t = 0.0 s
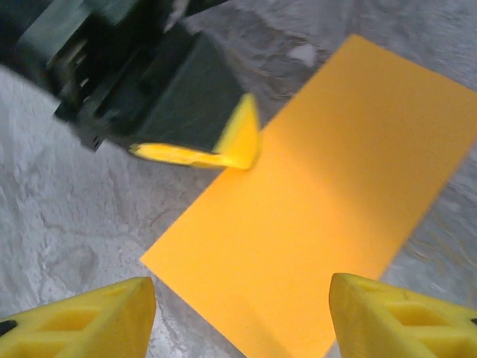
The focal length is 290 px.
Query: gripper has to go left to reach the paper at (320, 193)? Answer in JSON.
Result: {"answer": false}
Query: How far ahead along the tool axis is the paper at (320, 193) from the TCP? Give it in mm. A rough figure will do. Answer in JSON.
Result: {"answer_mm": 72}
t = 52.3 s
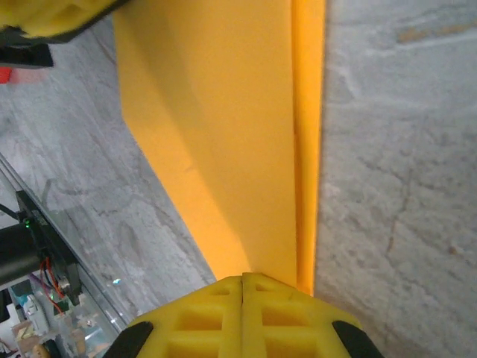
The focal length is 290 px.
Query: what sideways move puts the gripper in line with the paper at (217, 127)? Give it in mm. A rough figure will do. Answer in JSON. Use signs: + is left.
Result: {"left_mm": 8}
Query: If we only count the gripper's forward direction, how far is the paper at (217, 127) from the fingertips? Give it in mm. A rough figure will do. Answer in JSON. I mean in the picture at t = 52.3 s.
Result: {"answer_mm": 18}
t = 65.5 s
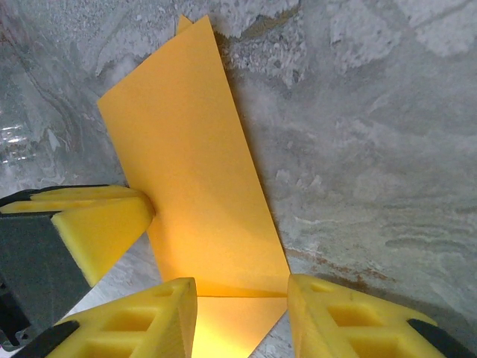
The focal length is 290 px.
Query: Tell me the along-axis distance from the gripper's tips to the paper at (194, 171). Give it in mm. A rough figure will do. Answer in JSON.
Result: {"answer_mm": 40}
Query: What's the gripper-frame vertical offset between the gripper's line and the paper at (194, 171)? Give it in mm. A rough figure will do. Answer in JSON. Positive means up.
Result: {"up_mm": 23}
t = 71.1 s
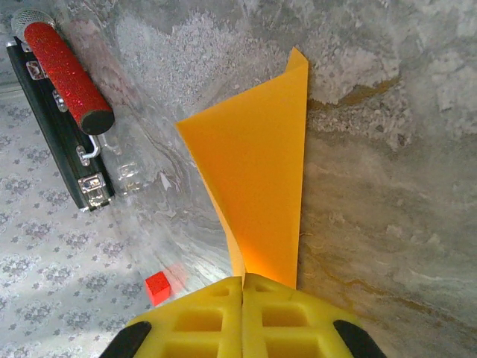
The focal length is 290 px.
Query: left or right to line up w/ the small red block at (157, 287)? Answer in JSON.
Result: {"answer": "left"}
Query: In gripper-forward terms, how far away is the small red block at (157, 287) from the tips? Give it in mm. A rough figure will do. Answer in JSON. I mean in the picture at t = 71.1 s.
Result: {"answer_mm": 263}
